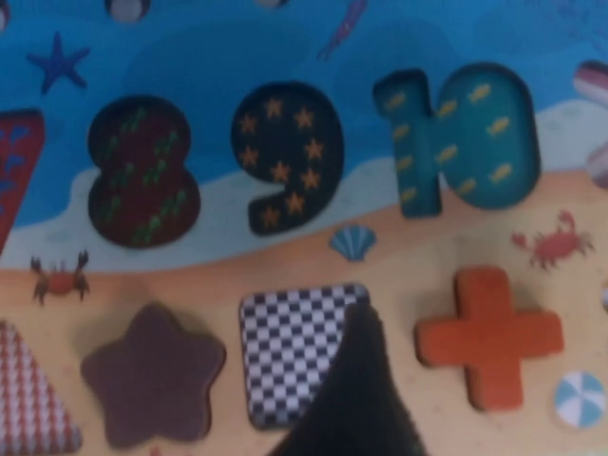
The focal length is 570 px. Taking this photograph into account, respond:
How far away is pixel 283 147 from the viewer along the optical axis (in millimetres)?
156

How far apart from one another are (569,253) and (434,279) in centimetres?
3.6

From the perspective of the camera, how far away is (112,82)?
6.13 inches

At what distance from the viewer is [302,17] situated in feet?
0.515

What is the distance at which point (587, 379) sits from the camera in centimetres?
14.8

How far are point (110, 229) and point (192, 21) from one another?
6.0cm

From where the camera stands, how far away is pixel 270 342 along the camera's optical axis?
5.93 inches

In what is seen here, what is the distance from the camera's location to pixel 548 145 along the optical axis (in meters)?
0.155

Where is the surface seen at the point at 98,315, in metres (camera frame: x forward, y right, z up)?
(0.149, -0.051, -0.021)

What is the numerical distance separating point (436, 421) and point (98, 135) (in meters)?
0.116

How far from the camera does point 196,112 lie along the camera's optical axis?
0.510ft

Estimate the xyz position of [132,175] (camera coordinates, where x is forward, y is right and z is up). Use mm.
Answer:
(155, -44, 16)

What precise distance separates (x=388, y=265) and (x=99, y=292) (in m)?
0.076

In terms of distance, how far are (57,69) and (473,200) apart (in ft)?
0.384

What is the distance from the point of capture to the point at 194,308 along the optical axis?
0.150m

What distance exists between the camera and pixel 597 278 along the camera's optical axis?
0.151 meters

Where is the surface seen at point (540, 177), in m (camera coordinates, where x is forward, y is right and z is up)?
(0.154, 0.065, 0.015)
